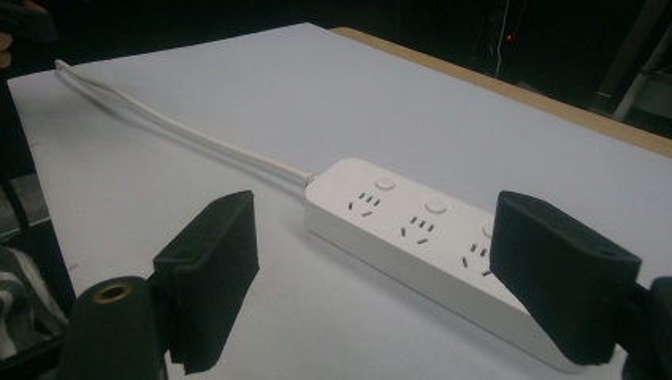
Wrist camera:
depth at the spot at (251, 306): 0.215 m
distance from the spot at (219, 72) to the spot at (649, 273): 0.529 m
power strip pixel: (412, 238)
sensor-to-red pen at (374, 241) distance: Not visible
